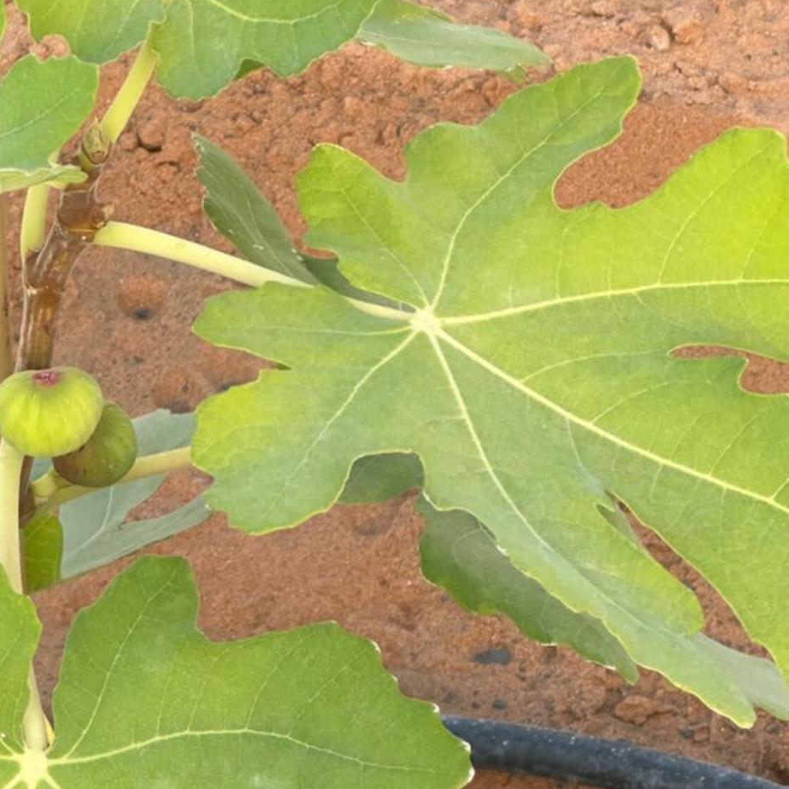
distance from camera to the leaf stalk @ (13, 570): 63.6cm
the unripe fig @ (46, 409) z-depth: 60.7cm
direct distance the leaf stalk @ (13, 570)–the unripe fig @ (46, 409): 4.6cm
